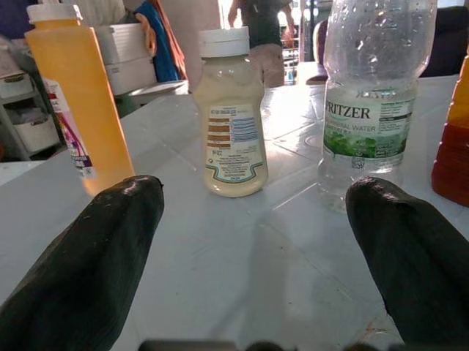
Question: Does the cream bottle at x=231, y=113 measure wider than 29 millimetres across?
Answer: Yes.

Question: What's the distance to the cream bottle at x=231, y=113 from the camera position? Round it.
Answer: From the lens, the cream bottle at x=231, y=113 is about 24 centimetres away.

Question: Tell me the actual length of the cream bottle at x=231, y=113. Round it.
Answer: From one end to the other, the cream bottle at x=231, y=113 is roughly 14 centimetres.

